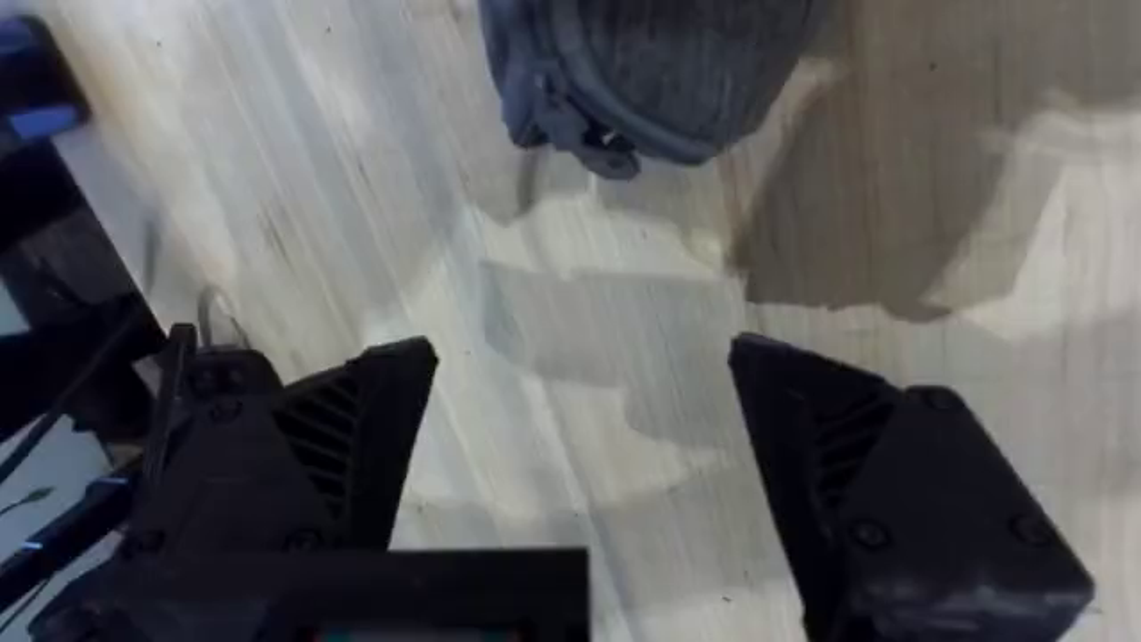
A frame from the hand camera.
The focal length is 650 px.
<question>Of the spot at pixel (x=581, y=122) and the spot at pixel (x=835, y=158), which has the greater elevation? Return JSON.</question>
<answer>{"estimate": "spot at pixel (x=581, y=122)"}</answer>
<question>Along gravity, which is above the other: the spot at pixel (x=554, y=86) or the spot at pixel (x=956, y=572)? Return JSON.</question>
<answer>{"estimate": "spot at pixel (x=956, y=572)"}</answer>
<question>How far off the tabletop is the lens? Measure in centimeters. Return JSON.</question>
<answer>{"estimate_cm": 20.4}</answer>
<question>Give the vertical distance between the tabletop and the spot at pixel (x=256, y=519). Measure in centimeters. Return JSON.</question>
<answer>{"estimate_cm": 15.6}</answer>
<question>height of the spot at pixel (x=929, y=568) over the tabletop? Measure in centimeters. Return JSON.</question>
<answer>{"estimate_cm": 13.0}</answer>
